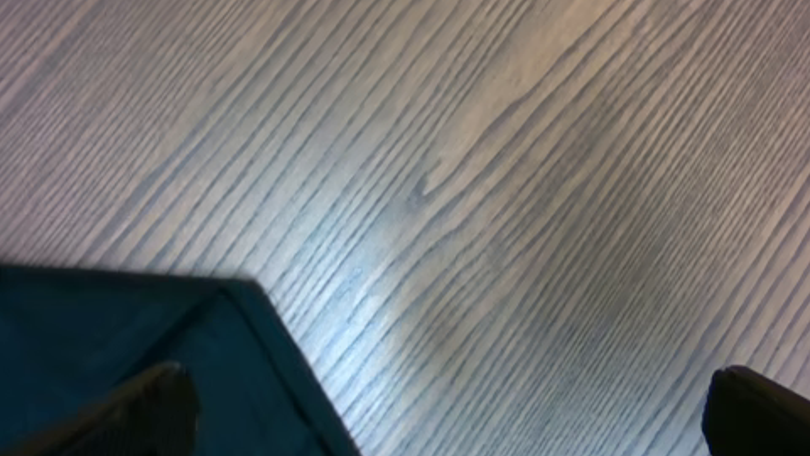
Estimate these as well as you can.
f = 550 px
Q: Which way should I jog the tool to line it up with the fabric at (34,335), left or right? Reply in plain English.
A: Left, as far as I can tell.
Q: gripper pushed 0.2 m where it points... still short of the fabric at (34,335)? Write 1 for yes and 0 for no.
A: 0
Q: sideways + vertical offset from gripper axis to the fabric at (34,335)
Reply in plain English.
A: Shift 0.214 m left and 0.110 m down.
